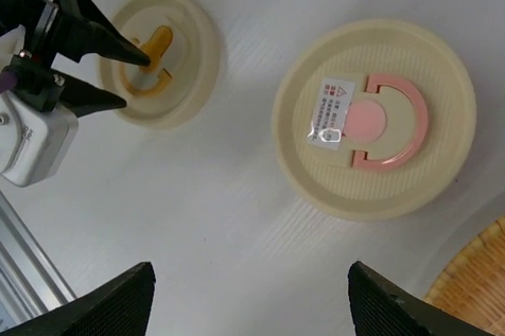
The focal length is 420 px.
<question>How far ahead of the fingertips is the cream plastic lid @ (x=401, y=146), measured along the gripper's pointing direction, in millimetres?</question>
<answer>Approximately 94 millimetres</answer>
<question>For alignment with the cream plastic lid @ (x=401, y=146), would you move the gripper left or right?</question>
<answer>Right</answer>
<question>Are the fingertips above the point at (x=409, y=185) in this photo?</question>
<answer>No</answer>
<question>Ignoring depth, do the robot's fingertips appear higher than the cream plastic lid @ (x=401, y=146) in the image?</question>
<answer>No</answer>
